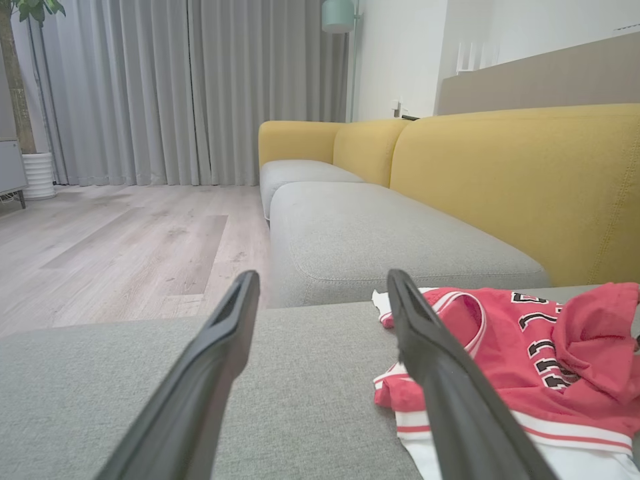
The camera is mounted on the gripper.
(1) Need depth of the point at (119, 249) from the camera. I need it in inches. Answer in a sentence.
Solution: The point at (119, 249) sits 63.1 inches from the camera.
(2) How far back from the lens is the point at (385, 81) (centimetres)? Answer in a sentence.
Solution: Along the camera's viewing axis, the point at (385, 81) is 248.9 centimetres out.
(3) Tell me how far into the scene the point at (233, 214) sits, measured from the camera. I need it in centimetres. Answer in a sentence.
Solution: Relative to the camera, the point at (233, 214) sits at a depth of 234.5 centimetres.
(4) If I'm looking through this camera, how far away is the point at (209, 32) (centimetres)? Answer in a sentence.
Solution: Seen from the camera, the point at (209, 32) lies at a depth of 311.0 centimetres.
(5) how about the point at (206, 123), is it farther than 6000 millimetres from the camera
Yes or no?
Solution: No
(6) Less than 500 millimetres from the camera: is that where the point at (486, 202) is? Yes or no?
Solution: No
